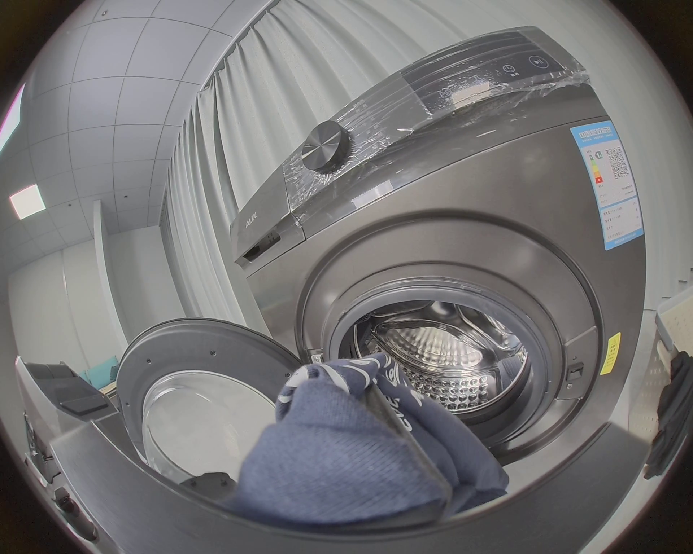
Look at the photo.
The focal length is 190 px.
Estimate the camera's range to the spot at (206,268). Report lengths in centimeters.

Roughly 133.1 cm.

What's the as-the-crow-flies distance from the spot at (243,342) to the spot at (290,344), in centimeters?

Roughly 10.1 cm.

Estimate the camera's range to the spot at (243,342). Report lengths in centimeters.

Roughly 26.7 cm.

Compute the depth of the spot at (512,226) in camera coordinates. Report lengths in centimeters.

Roughly 12.5 cm.

depth of the spot at (290,344)
Report lengths in centimeters.

Roughly 34.6 cm.

